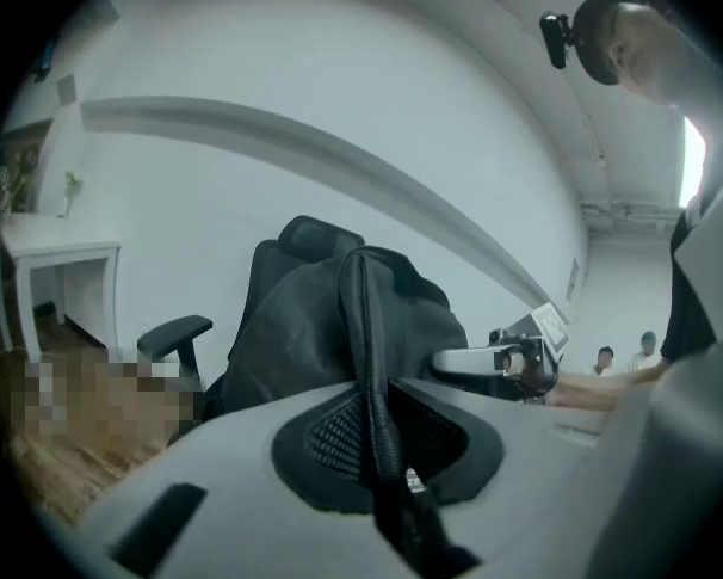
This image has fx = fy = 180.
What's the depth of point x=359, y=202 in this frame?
0.828 m.

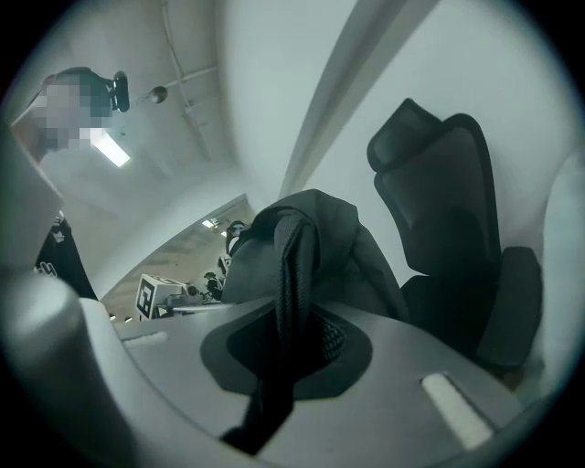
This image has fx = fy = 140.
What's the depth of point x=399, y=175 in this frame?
0.505 m.

